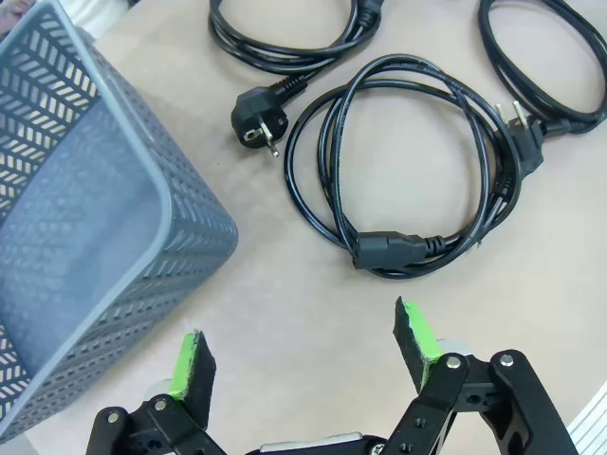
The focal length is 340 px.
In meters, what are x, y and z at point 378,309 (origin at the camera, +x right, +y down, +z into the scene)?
(0.052, 0.054, 0.237)

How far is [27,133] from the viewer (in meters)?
0.233

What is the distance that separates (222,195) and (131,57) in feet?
0.588

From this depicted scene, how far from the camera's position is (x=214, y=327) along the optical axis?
24.6 centimetres

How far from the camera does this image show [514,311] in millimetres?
226

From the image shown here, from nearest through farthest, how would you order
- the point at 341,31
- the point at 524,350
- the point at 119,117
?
the point at 119,117, the point at 524,350, the point at 341,31

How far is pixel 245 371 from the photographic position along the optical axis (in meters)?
0.242

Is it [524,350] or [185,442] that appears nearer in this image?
[185,442]

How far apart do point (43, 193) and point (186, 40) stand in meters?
0.204

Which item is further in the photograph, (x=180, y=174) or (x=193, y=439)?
(x=180, y=174)

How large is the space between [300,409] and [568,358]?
230mm

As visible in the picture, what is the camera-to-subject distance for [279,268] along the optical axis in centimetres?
24.5

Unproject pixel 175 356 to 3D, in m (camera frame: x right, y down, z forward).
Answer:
(-0.103, 0.098, 0.247)

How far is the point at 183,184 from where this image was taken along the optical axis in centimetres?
16.1

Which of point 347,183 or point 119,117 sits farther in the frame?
point 347,183

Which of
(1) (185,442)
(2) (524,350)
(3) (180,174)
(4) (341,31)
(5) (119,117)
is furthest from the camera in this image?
(4) (341,31)

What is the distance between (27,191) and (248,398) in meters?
0.299

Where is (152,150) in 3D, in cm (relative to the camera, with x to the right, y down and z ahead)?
(-6.6, -3.6, 13.6)

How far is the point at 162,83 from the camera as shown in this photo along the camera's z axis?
267 millimetres

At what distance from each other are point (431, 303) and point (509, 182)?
10.4cm

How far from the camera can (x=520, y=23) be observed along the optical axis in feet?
0.791

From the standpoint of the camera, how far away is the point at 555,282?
0.224 meters

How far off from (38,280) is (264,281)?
233 mm
